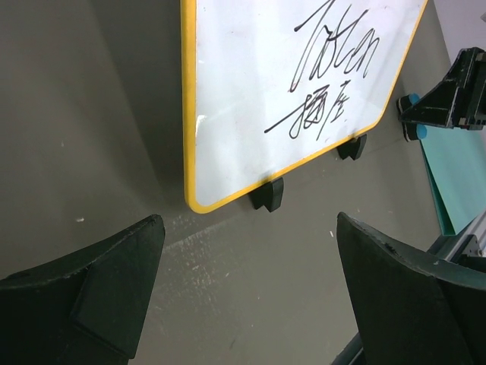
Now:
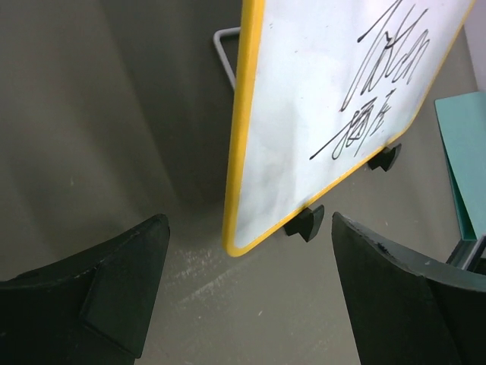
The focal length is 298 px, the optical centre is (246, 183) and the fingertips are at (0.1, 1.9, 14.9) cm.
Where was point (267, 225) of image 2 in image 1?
[229, 190]
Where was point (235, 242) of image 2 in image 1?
[196, 198]
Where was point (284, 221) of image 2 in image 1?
[247, 190]
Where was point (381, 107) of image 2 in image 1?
[337, 96]
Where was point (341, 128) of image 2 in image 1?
[294, 108]
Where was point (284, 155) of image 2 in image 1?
[236, 124]
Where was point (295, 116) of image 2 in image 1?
[241, 89]
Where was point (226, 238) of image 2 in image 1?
[187, 192]
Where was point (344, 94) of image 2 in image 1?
[290, 76]
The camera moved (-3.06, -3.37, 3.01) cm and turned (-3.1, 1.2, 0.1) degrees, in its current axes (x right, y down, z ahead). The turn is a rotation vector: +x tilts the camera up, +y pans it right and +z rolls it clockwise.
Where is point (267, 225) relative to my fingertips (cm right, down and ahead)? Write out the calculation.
In image 1: (229, 190)
Lens distortion: small
With the camera's turn undone = (229, 190) rotated by (3.1, -1.2, -0.1) degrees = (223, 174)
Shift in y = 174 - 225 = -51 px
Pixels from centre = 174 - 183 = -9 px
Depth = (focal length * move down - pixels from centre * move ahead) / shift = (298 * (-3.37) - (-9) * 3.01) / (-51) = (-1004.26 - (-27.09)) / (-51) = -977.17 / (-51) = 19.2 cm
Right of the camera = (x - centre x) * depth / focal length = (267 - 246) * 19.2 / 298 = 1.4 cm
Down from the camera = (y - centre y) * depth / focal length = (225 - 183) * 19.2 / 298 = 2.7 cm
Offset = (right, down, depth) - fingertips = (1.4, 2.7, 19.2) - (0.1, 1.9, 14.9) = (1.3, 0.8, 4.3) cm
Is that point where the fingertips would close? no
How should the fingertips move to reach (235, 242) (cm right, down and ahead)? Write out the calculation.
In image 1: (196, 198)
Lens distortion: small
With the camera's turn undone = (196, 198) rotated by (3.1, -1.2, -0.1) degrees = (190, 182)
Shift in y = 182 - 242 = -60 px
Pixels from centre = 182 - 183 = -1 px
Depth = (focal length * move down - pixels from centre * move ahead) / shift = (298 * (-3.37) - (-1) * 3.01) / (-60) = (-1004.26 - (-3.01)) / (-60) = -1001.25 / (-60) = 16.7 cm
Right of the camera = (x - centre x) * depth / focal length = (235 - 246) * 16.7 / 298 = -0.6 cm
Down from the camera = (y - centre y) * depth / focal length = (242 - 183) * 16.7 / 298 = 3.3 cm
Offset = (right, down, depth) - fingertips = (-0.6, 3.3, 16.7) - (0.1, 1.9, 14.9) = (-0.7, 1.4, 1.8) cm
Is that point where the fingertips would close? no
